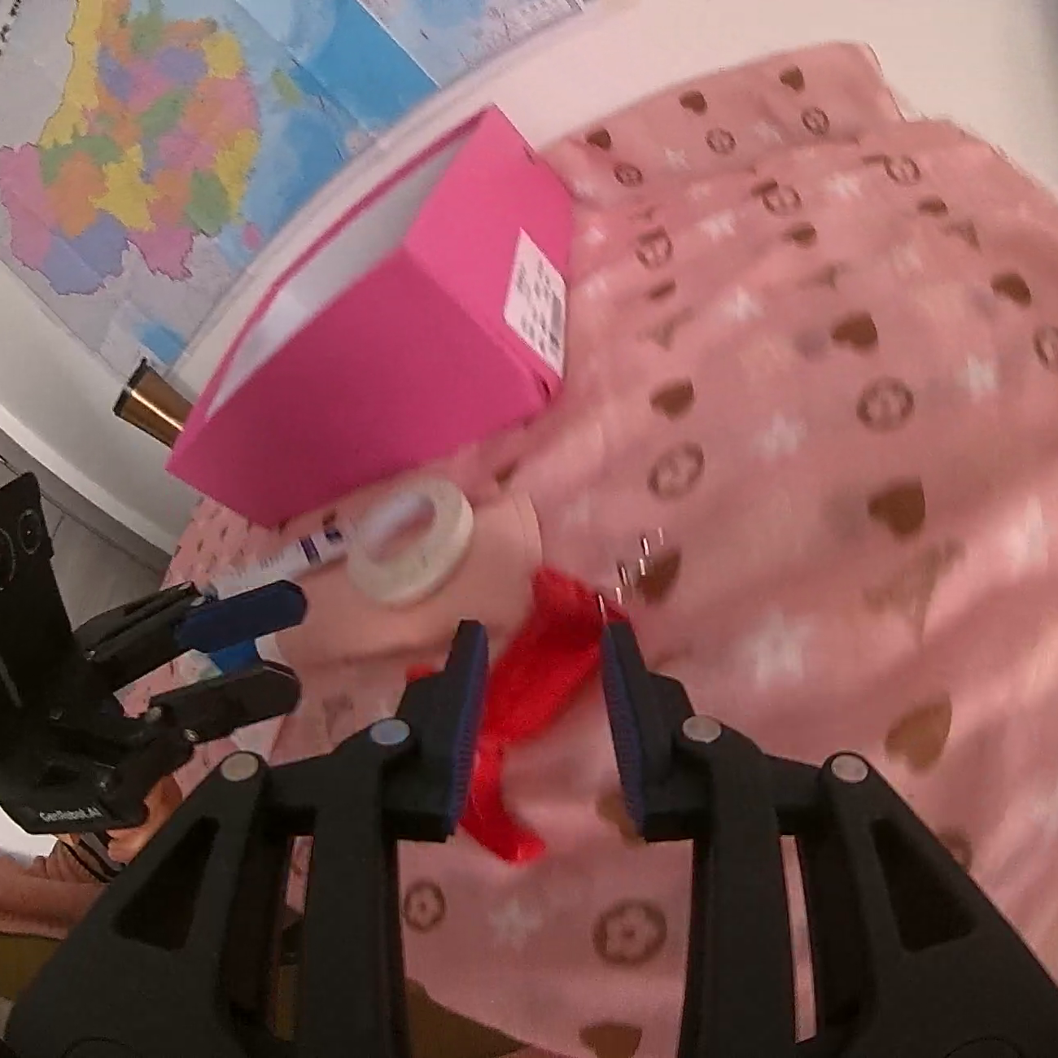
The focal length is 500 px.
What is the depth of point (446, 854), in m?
0.138
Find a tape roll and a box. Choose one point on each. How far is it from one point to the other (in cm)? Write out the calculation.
Tape roll: at (401, 578), depth ≈ 18.5 cm
Box: at (415, 332), depth ≈ 19.5 cm
Difference across the image ≈ 10.0 cm
Depth difference = 19.5 - 18.5 = 1.0 cm
Distance = sqrt(difference across the image^2 + depth difference^2) = sqrt(10.0^2 + 1.0^2) = 10.0 cm
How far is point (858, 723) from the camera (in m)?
0.094
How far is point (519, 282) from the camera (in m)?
0.223
